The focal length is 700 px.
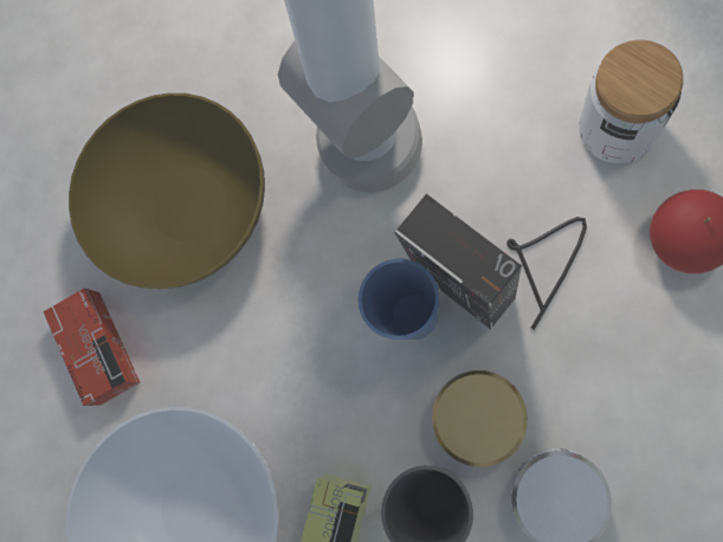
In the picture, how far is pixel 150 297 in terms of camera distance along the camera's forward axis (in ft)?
2.40

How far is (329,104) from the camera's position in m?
0.56

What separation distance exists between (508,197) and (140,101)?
37.5cm

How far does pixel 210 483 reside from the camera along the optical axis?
0.68 metres

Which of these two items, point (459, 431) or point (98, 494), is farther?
point (98, 494)

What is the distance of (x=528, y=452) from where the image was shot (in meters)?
0.63

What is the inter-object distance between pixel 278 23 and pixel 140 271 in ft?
0.99

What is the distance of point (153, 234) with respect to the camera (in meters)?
0.74

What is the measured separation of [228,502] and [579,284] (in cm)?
39.2

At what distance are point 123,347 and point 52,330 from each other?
6.8 cm

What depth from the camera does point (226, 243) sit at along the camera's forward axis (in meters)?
0.71

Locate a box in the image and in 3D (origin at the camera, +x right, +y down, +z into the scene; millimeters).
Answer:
[91,347], at (-262, 74, 701)

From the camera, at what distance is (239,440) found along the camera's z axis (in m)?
0.65

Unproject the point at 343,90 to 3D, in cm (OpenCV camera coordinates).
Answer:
(-1.3, -13.8, 53.8)

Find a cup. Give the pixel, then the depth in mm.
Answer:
(399, 299), 677 mm

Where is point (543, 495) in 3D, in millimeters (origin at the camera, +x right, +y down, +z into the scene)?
(157, 193, 591)

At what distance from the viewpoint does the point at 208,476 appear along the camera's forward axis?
2.236 feet

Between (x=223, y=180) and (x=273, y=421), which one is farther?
(x=223, y=180)
